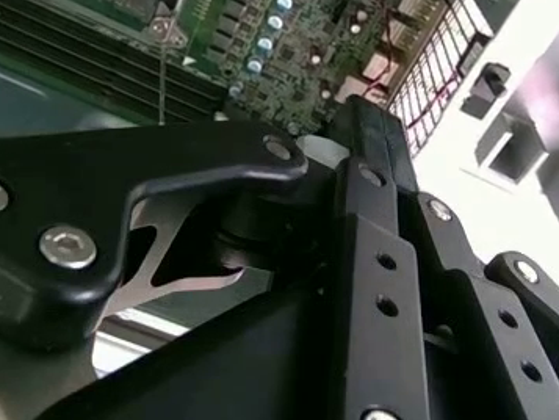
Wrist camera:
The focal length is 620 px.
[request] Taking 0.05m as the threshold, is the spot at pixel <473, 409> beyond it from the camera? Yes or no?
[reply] Yes.
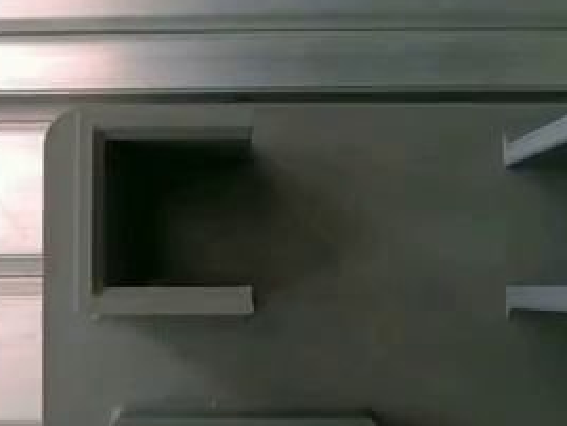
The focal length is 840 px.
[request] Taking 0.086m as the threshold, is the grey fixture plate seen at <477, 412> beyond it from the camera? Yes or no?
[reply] Yes.
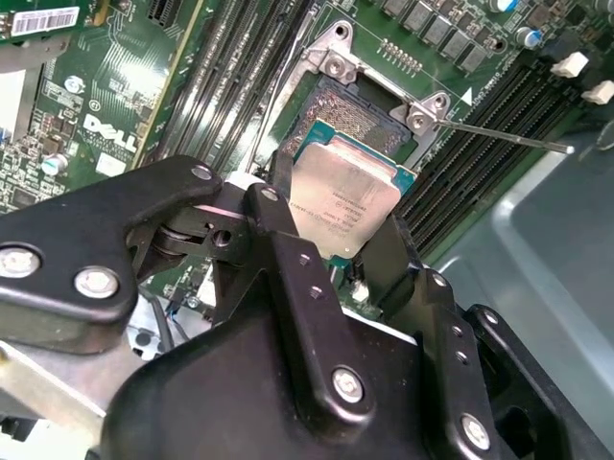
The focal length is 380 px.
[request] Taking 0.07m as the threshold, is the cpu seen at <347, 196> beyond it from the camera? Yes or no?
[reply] Yes.
